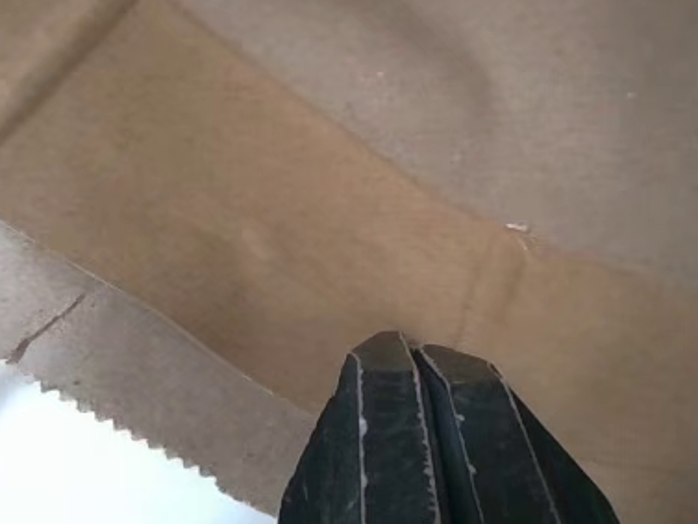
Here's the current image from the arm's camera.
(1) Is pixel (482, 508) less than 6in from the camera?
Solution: yes
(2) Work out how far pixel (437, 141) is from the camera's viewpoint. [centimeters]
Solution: 12.6cm
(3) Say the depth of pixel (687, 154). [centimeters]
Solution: 12.9cm
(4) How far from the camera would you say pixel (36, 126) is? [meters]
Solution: 0.107m
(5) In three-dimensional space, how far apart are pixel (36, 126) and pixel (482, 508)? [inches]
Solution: 3.3in
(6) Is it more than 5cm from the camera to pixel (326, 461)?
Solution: yes
